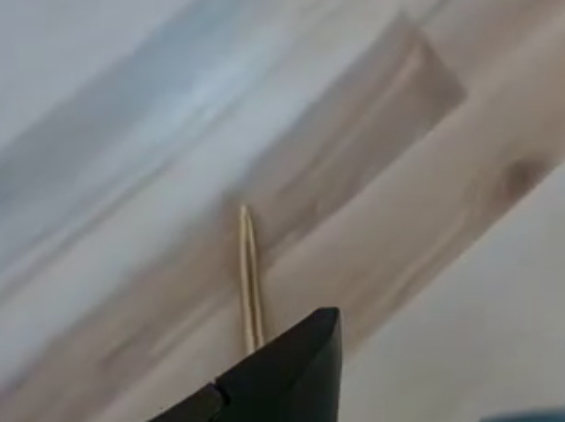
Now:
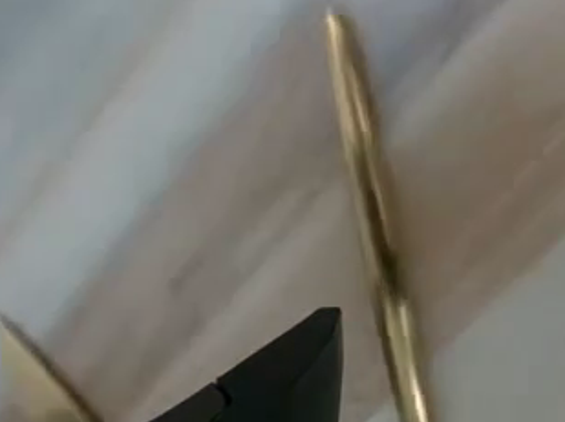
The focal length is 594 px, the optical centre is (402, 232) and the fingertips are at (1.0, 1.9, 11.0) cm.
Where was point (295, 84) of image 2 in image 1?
[211, 242]
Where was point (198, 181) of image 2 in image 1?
[136, 294]
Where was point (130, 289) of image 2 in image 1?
[66, 366]
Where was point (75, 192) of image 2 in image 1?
[40, 295]
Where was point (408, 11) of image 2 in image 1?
[285, 209]
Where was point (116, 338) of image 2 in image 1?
[45, 402]
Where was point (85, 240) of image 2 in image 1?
[39, 328]
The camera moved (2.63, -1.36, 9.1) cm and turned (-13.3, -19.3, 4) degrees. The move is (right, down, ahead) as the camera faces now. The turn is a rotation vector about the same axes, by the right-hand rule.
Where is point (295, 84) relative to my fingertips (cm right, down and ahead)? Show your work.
Same point in image 1: (211, 242)
Lens distortion: small
Corrected for the turn = (211, 242) rotated by (13.3, 19.3, -4) degrees = (413, 110)
Parallax in x = 413 - 295 = 118 px
Pixels from centre = 413 - 402 = 11 px
Depth = (focal length * move right - pixels from centre * move ahead) / parallax = (594 * 2.63 - 11 * 9.1) / 118 = (1562.22 - 100.1) / 118 = 1462.12 / 118 = 12.4 cm
Right of the camera = (x - centre x) * depth / focal length = (295 - 402) * 12.4 / 594 = -2.2 cm
Down from the camera = (y - centre y) * depth / focal length = (84 - 232) * 12.4 / 594 = -3.1 cm
From the fingertips = (right, down, depth) - fingertips = (-2.2, -3.1, 12.4) - (1.0, 1.9, 11.0) = (-3.2, -5.0, 1.4) cm
Would closing now pinch that exact spot? no
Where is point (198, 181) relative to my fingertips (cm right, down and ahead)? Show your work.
Same point in image 1: (136, 294)
Lens distortion: small
Corrected for the turn = (136, 294) rotated by (13.3, 19.3, -4) degrees = (352, 165)
Parallax in x = 352 - 198 = 154 px
Pixels from centre = 352 - 402 = -50 px
Depth = (focal length * move right - pixels from centre * move ahead) / parallax = (594 * 2.63 - (-50) * 9.1) / 154 = (1562.22 - (-455)) / 154 = 2017.22 / 154 = 13.1 cm
Right of the camera = (x - centre x) * depth / focal length = (198 - 402) * 13.1 / 594 = -4.5 cm
Down from the camera = (y - centre y) * depth / focal length = (181 - 232) * 13.1 / 594 = -1.1 cm
From the fingertips = (right, down, depth) - fingertips = (-4.5, -1.1, 13.1) - (1.0, 1.9, 11.0) = (-5.5, -3.0, 2.1) cm
Would closing now pinch that exact spot? no
